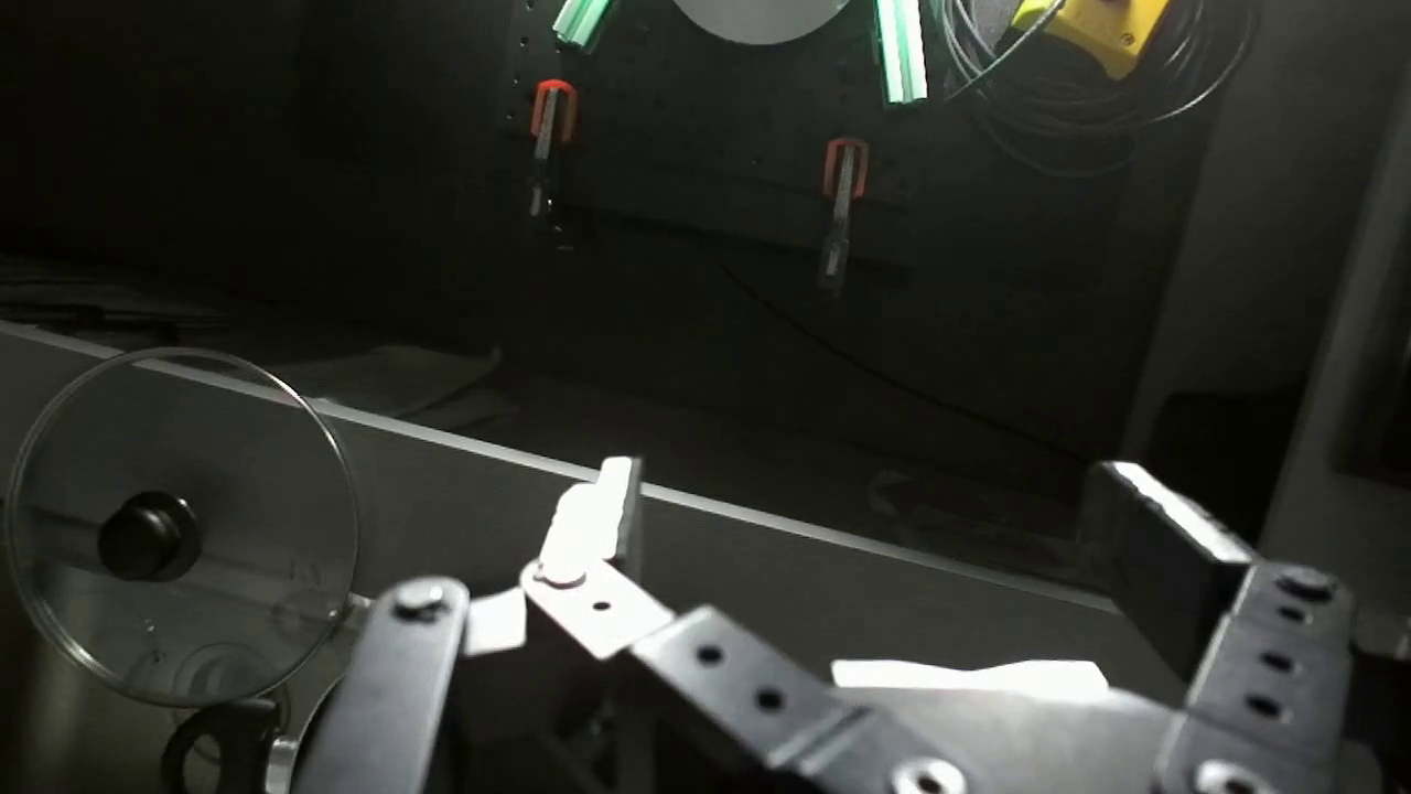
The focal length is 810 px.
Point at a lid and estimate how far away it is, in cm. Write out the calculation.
Pixel: (183, 503)
Edge pixels: (144, 701), (218, 353)
Span in the image = sqrt((218 - 144)**2 + (701 - 353)**2) = 356 px
Actual span ~ 24.9 cm
Depth = focal length * actual span / span in the image = 810 * 24.9 / 356 = 56.7 cm
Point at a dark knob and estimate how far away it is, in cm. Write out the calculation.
Pixel: (149, 533)
Edge pixels: (148, 492), (148, 580)
Span in the image = 580 - 492 = 88 px
Actual span ~ 5.5 cm
Depth = focal length * actual span / span in the image = 810 * 5.5 / 88 = 50.6 cm
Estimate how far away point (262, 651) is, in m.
0.574
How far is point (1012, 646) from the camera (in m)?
0.501
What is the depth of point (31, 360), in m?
0.574
